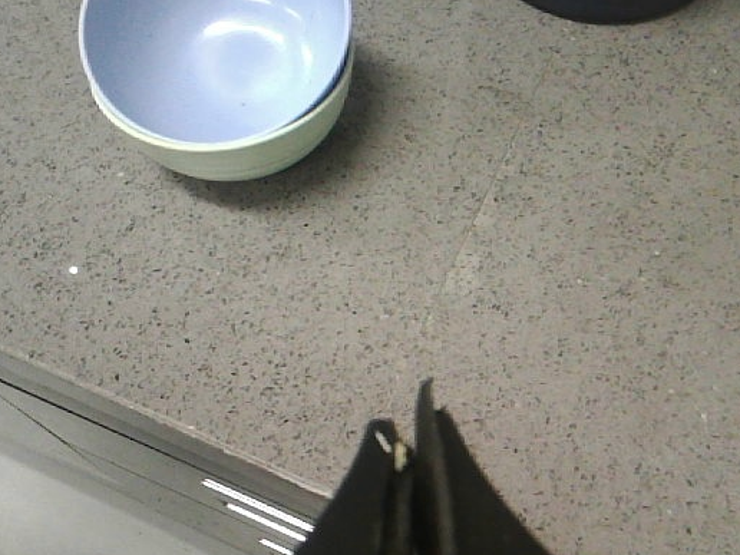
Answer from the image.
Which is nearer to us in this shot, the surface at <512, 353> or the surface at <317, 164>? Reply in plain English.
It's the surface at <512, 353>.
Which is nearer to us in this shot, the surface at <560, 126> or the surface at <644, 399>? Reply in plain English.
It's the surface at <644, 399>.
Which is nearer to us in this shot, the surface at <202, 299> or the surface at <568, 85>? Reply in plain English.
It's the surface at <202, 299>.
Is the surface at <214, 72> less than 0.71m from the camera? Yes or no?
yes
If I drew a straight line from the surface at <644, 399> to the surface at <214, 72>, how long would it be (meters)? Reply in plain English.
I'd say 0.281m.
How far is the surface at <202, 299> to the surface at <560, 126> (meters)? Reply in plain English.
0.215m or so.
